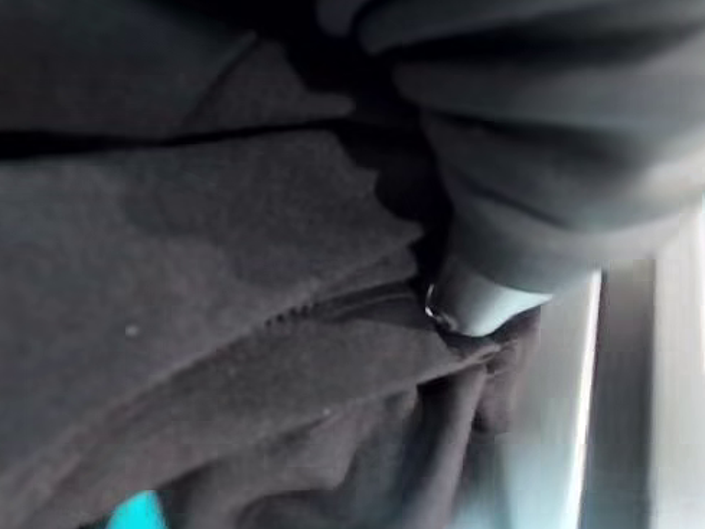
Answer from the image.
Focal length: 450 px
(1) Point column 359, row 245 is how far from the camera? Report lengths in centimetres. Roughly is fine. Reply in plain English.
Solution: Point column 359, row 245 sits 8 cm from the camera.
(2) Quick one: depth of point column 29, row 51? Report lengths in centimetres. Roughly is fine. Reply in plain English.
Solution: Point column 29, row 51 is at a depth of 7 cm.
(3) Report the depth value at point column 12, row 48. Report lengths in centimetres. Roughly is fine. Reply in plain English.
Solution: Looking through the camera, point column 12, row 48 is about 7 cm away.
